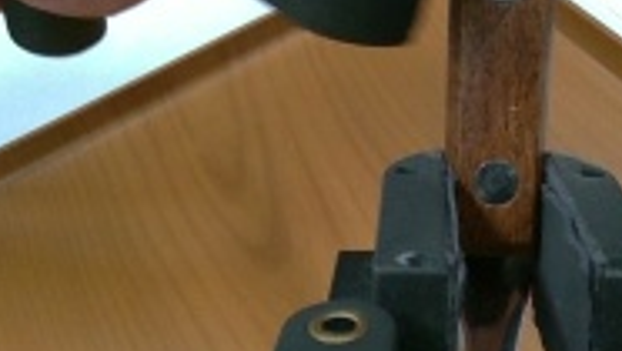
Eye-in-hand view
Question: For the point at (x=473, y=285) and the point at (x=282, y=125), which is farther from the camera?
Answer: point at (x=282, y=125)

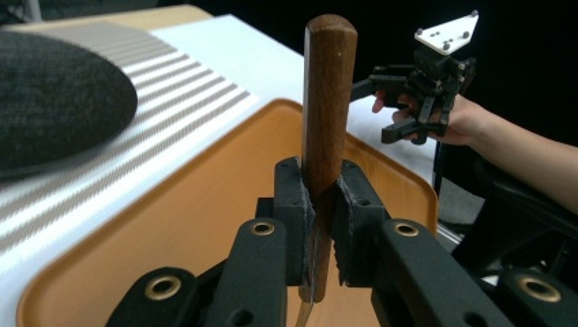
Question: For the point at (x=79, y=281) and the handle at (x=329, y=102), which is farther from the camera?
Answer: point at (x=79, y=281)

